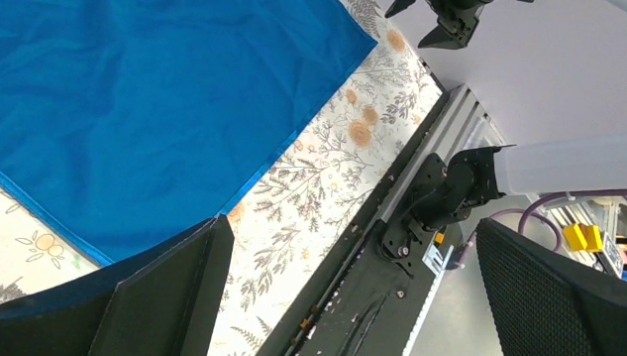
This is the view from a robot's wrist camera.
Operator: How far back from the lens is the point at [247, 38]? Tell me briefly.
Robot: Around 51.8 cm.
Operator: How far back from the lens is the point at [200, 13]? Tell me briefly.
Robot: Around 49.1 cm.
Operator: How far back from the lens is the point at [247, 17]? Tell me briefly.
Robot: Around 52.8 cm.
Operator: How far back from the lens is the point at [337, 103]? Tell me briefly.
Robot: Around 57.6 cm.
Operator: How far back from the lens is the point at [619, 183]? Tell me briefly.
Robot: Around 37.6 cm.
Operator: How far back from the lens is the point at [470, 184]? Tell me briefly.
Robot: Around 48.9 cm.
